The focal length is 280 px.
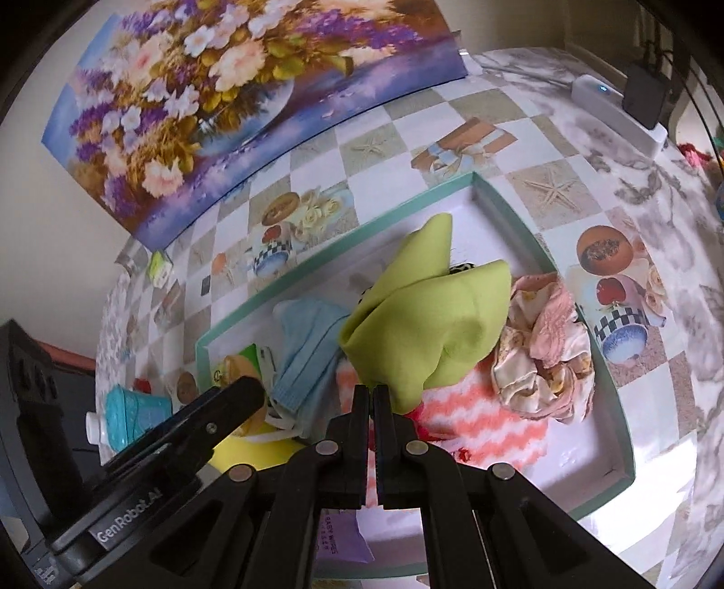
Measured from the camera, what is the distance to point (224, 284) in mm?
287

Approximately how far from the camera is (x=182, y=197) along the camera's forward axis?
33.0 cm

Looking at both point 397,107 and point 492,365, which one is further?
point 397,107

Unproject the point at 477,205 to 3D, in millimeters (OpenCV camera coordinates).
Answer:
(84, -86, 186)

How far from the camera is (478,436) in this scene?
13.6 cm

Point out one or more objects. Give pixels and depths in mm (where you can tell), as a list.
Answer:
- orange-white striped cloth [474, 421]: 139 mm
- pink satin scrunchie [542, 358]: 112 mm
- white power strip [619, 114]
- green cloth [424, 325]: 118 mm

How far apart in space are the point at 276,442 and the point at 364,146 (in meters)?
0.28

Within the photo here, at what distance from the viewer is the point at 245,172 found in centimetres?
32.1

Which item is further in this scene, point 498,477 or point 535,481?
point 535,481

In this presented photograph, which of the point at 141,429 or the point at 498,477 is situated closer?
the point at 498,477

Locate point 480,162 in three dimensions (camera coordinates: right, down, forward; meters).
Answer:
(0.097, -0.134, 0.196)

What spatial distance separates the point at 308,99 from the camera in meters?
0.25

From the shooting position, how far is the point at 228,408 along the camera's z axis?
11.2 centimetres

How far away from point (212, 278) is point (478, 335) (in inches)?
12.01

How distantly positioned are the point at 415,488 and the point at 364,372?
7.2 centimetres

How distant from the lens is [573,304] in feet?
0.37

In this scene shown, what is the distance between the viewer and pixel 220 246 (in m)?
0.31

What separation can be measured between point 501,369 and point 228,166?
15.58 inches
